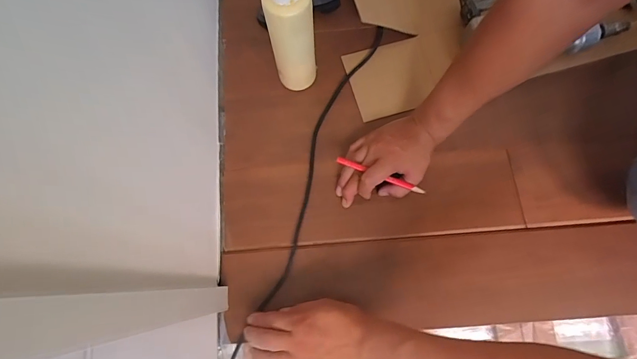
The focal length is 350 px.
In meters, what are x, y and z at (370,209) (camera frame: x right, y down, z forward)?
(0.079, 0.045, 0.528)

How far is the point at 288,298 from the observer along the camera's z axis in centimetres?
48.5

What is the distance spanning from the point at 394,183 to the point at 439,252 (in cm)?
12.0

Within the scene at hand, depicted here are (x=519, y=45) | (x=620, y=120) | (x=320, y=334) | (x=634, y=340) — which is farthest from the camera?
(x=620, y=120)

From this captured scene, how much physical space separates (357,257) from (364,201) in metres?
0.085

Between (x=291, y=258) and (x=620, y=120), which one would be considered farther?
(x=620, y=120)

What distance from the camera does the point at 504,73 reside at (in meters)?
0.391

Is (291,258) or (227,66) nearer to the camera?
(291,258)

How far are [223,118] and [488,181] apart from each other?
1.417 ft

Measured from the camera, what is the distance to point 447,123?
1.537ft

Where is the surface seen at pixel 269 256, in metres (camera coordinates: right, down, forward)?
(-0.073, 0.114, 0.511)

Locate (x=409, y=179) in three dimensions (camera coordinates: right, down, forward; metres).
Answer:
(0.133, 0.000, 0.506)

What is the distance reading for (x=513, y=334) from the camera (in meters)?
0.481

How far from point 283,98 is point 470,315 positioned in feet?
1.431

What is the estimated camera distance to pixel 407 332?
1.242 feet

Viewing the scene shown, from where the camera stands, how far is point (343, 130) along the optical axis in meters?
0.562

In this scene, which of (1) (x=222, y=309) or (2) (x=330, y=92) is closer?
(1) (x=222, y=309)

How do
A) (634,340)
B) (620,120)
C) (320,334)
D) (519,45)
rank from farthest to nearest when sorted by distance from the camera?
(620,120) → (634,340) → (320,334) → (519,45)

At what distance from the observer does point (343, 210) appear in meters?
0.529

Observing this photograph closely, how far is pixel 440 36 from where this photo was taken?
0.610 meters

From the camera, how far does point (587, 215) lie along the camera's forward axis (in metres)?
0.512

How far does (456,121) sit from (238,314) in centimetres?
40.3

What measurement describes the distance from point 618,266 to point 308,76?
1.727 ft
